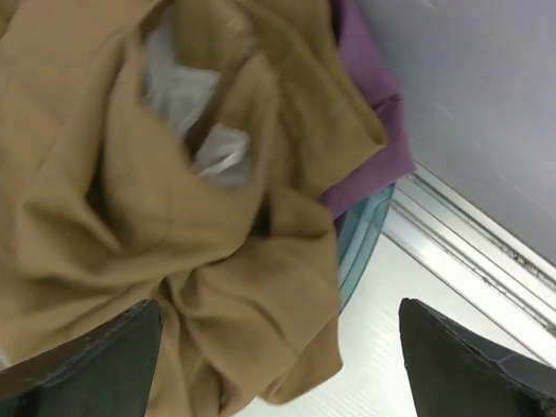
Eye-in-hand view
Straight-line range from the fingertips to the skirt at pixel column 101, row 202: 17.7 centimetres.
